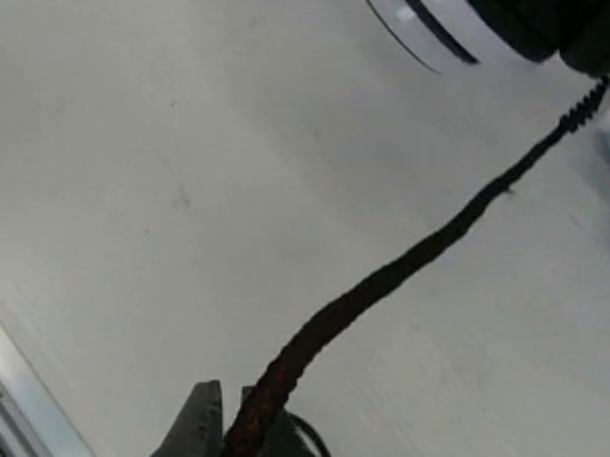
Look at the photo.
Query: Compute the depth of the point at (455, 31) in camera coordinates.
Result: The depth is 9.9 inches.
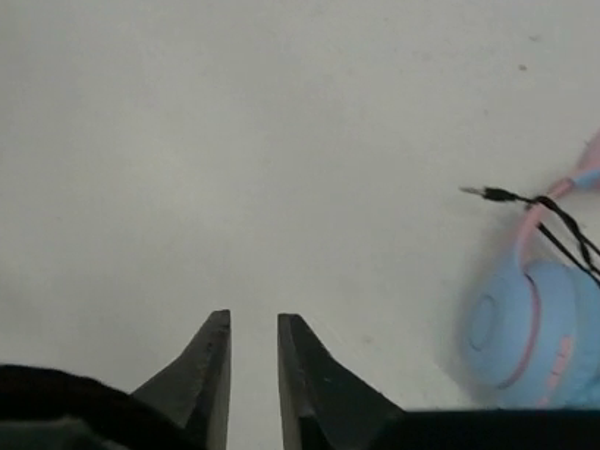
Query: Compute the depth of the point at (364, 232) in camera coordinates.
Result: The depth is 15.4 inches.
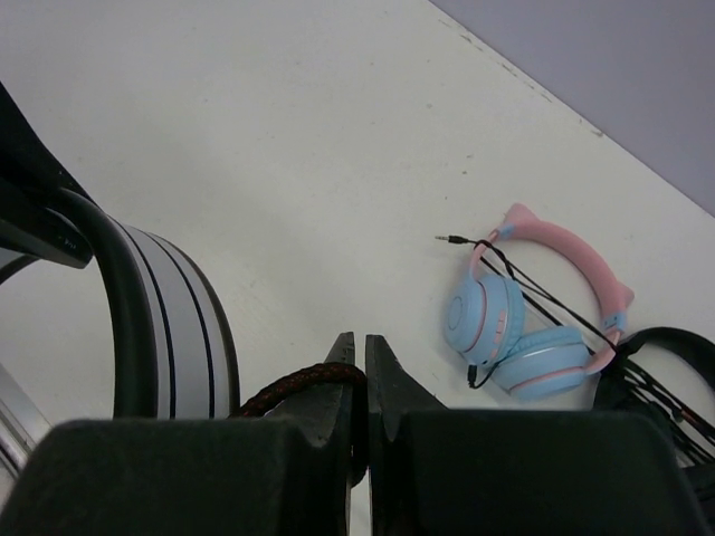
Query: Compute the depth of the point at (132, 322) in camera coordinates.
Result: The depth is 4.0 inches.
